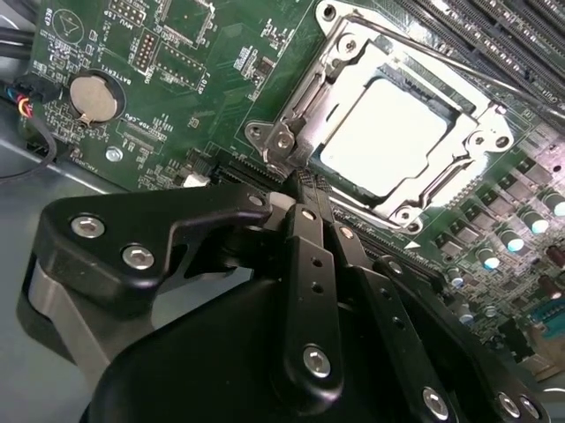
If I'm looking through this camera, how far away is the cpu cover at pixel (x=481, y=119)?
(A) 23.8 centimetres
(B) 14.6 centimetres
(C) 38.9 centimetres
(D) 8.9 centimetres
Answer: (B) 14.6 centimetres
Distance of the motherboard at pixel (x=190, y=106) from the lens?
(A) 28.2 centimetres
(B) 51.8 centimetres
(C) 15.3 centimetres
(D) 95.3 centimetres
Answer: (C) 15.3 centimetres
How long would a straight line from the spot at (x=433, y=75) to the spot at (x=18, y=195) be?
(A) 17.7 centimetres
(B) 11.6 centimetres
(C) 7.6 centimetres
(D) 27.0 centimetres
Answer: (A) 17.7 centimetres
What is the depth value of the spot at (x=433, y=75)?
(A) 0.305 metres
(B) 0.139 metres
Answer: (B) 0.139 metres
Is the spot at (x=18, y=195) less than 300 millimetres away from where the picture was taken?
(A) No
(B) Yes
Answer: (B) Yes
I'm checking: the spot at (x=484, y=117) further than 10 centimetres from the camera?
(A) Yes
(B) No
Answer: (A) Yes
